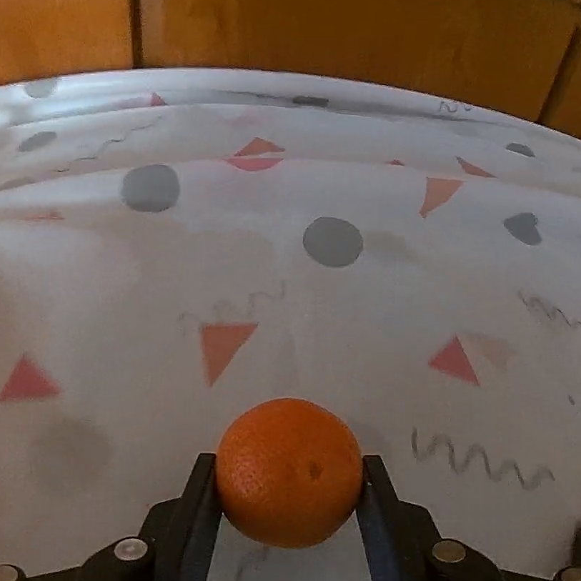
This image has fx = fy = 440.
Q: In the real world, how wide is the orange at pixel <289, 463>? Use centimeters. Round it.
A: Probably around 3 cm.
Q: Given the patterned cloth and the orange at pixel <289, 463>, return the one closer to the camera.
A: That's the orange.
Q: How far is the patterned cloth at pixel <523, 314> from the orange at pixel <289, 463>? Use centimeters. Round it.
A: I'd say 18 cm.
